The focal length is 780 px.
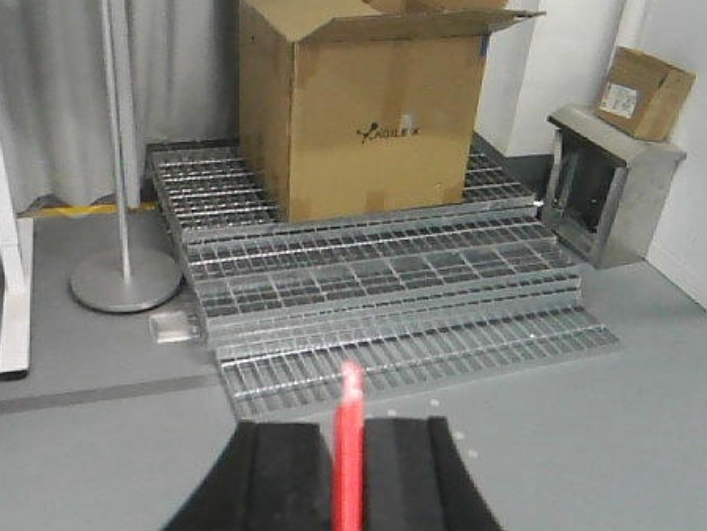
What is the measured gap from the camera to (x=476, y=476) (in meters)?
1.505

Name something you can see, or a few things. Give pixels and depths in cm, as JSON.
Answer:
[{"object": "red spoon", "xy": [347, 508], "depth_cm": 9.3}, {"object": "grey metal box", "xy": [611, 183], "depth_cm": 209.1}]

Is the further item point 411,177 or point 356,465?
point 411,177

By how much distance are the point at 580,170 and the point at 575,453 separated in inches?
40.35

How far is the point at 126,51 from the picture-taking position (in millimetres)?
2016

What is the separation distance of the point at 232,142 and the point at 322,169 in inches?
25.41

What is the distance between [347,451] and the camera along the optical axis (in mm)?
98

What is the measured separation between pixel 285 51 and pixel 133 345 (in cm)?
73.3

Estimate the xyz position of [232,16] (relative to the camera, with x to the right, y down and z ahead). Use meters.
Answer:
(-0.341, -0.701, 2.195)

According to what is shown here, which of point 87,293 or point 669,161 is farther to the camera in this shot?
point 669,161

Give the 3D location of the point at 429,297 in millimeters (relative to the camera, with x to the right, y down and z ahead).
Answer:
(179, 74, 1828)

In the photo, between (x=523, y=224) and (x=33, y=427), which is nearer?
(x=33, y=427)

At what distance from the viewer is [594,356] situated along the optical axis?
186.8cm

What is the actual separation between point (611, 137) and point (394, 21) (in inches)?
31.81

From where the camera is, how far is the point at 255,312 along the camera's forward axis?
5.463 ft

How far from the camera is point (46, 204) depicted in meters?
2.205

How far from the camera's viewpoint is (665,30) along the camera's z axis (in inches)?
83.88

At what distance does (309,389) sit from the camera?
5.432 ft
